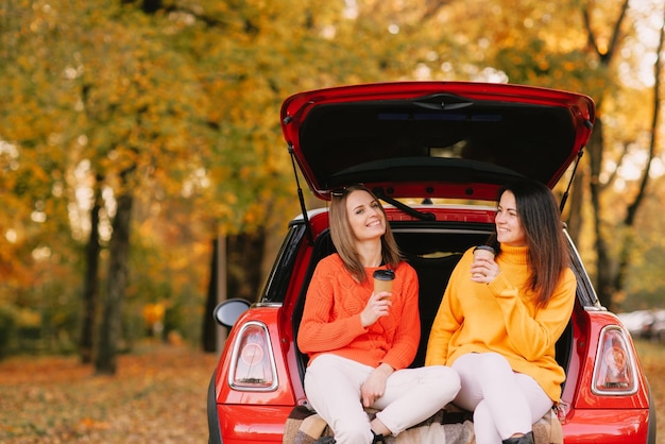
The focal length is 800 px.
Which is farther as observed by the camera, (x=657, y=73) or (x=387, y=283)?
(x=657, y=73)

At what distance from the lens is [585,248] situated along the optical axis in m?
27.9

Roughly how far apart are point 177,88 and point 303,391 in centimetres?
870

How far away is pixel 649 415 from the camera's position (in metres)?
3.47

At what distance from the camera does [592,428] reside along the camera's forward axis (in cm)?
332

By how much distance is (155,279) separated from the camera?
2948cm

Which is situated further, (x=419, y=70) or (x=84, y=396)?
(x=419, y=70)

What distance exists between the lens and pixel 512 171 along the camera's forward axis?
4594mm

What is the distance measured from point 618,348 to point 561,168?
4.01ft

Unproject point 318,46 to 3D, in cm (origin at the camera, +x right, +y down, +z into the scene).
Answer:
(-23, -279, 1274)

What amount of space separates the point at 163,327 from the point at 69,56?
2833 cm

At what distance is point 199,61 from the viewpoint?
13.3m

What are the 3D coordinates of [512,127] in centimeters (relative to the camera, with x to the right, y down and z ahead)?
(93, -49, 415)

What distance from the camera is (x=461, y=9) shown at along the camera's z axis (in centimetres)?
1869

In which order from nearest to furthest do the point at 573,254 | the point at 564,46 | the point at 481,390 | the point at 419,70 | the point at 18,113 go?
the point at 481,390, the point at 573,254, the point at 18,113, the point at 419,70, the point at 564,46

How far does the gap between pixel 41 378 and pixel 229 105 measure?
7871 millimetres

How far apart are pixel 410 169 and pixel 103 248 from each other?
1769 centimetres

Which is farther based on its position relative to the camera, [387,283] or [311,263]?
[311,263]

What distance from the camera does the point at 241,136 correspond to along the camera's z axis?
41.5ft

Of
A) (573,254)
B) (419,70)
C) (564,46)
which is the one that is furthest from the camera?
(564,46)

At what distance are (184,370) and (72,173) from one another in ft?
16.6

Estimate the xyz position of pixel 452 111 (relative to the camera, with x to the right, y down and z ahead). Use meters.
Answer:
(0.57, -0.53, 3.85)

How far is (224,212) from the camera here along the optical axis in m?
13.6
